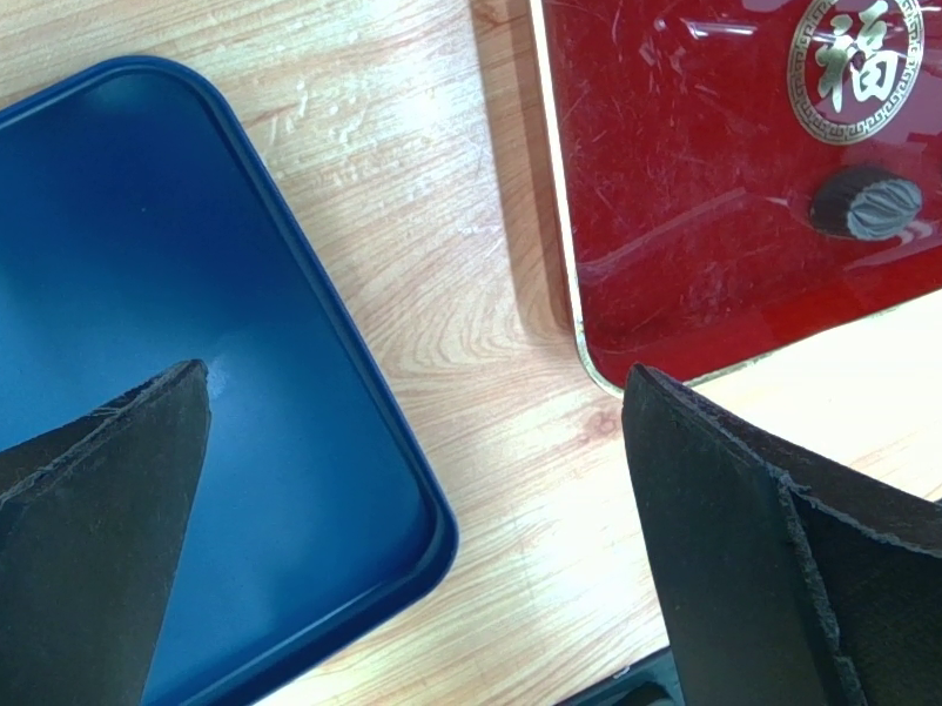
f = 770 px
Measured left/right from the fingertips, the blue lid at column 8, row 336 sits 10.6 cm to the left.
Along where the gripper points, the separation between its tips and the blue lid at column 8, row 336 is 3.5 cm.
